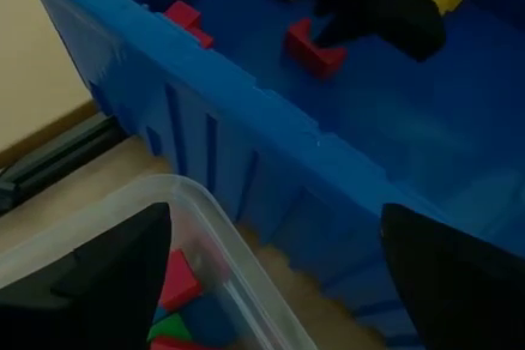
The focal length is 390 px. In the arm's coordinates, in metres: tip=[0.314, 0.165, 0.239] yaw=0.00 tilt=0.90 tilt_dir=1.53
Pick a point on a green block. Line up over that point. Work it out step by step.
Green block: pixel (168, 329)
Where the gripper would land: (255, 292)
Gap right in the picture ≈ -0.054 m
Gap up in the picture ≈ -0.004 m
Picture right, in the arm's axes = (cos(yaw), sin(yaw)) = (cos(0.00), sin(0.00)) = (1.000, 0.000)
Picture up, in the arm's axes = (-sin(yaw), cos(yaw)) = (0.000, 1.000)
Move = gap right × picture right + gap up × picture up = -0.054 × (1.000, 0.000) + (-0.004) × (0.000, 1.000) = (-0.054, -0.004) m
Goal = tip + move = (0.314, 0.165) + (-0.054, -0.004) = (0.260, 0.161) m
Length of the move = √((-0.054)² + (-0.004)²) = 0.054 m
Lined up to begin with (within 0.02 m)? 0.054 ≥ 0.02, so no
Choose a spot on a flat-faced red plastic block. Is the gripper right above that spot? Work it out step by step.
Flat-faced red plastic block: pixel (182, 289)
Where the gripper would land: (255, 292)
Gap right in the picture ≈ -0.044 m
Gap up in the picture ≈ 0.018 m
Picture right, in the arm's axes = (cos(yaw), sin(yaw)) = (cos(0.00), sin(0.00)) = (1.000, 0.000)
Picture up, in the arm's axes = (-sin(yaw), cos(yaw)) = (0.000, 1.000)
Move = gap right × picture right + gap up × picture up = -0.044 × (1.000, 0.000) + 0.018 × (0.000, 1.000) = (-0.044, 0.018) m
Goal = tip + move = (0.314, 0.165) + (-0.044, 0.018) = (0.270, 0.183) m
Length of the move = √((-0.044)² + 0.018²) = 0.048 m
Lined up (within 0.02 m)? 0.048 ≥ 0.02, so no
